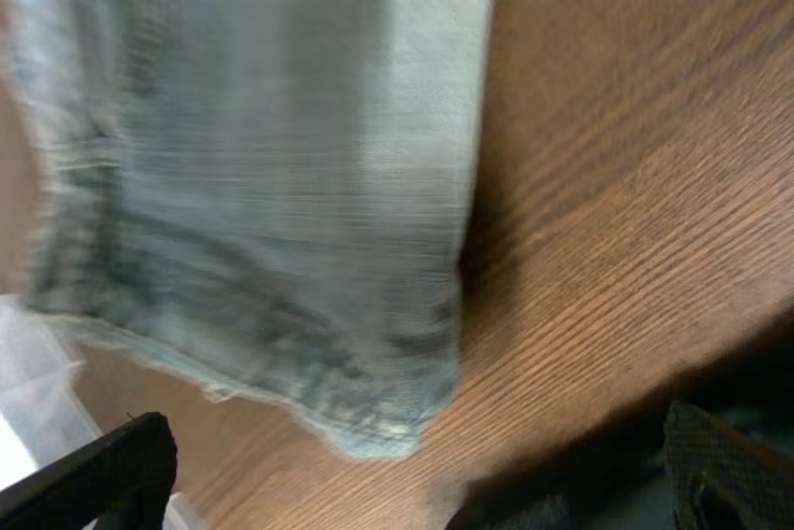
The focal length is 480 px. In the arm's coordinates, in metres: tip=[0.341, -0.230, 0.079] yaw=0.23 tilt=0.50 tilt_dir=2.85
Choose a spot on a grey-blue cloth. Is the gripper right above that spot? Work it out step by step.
Grey-blue cloth: at (252, 125)
Where the gripper would land: (507, 318)
Gap right in the image ≈ -0.087 m
Gap up in the image ≈ 0.069 m
Image right, in the arm's axes = (cos(yaw), sin(yaw)) = (cos(0.23), sin(0.23)) = (0.974, 0.228)
Image up, in the arm's axes = (-sin(yaw), cos(yaw)) = (-0.228, 0.974)
Move = gap right × image right + gap up × image up = -0.087 × (0.974, 0.228) + 0.069 × (-0.228, 0.974) = (-0.100, 0.047) m
Target = tip + move = (0.341, -0.230) + (-0.100, 0.047) = (0.241, -0.183) m
Distance to move = √((-0.100)² + 0.047²) = 0.110 m
Lined up (within 0.02 m)? 0.110 ≥ 0.02, so no
